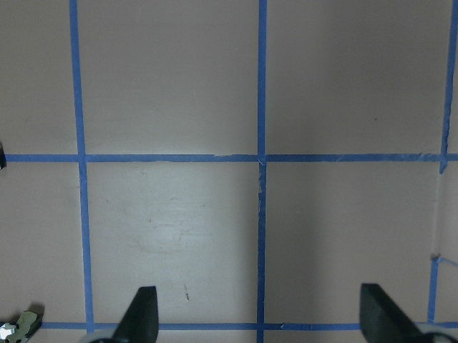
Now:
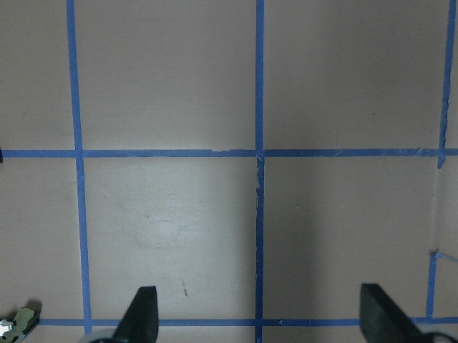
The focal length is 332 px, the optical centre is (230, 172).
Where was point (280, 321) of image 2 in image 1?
[281, 325]
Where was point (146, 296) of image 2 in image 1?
on the gripper
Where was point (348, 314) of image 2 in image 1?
[350, 319]
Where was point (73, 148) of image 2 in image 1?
[76, 152]
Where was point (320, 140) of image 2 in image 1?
[322, 145]
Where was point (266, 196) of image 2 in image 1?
[268, 200]
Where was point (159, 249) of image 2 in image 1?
[161, 253]
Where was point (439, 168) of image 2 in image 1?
[441, 173]
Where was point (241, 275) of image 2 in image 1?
[243, 279]
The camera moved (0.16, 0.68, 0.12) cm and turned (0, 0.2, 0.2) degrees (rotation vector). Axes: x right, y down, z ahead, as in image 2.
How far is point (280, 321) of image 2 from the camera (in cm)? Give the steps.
In image 1: (281, 325)
Lens distortion: small
Corrected for the turn = (281, 325) rotated by (0, -0.2, -0.2) degrees = (280, 325)
Parallax in y = 325 - 321 = 4 px, too small to triangulate
Depth by eye ≈ 47.1 cm
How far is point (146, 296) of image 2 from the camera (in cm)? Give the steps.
In image 1: it moves with the camera, so can't triangulate
Depth by eye ≈ 13.4 cm
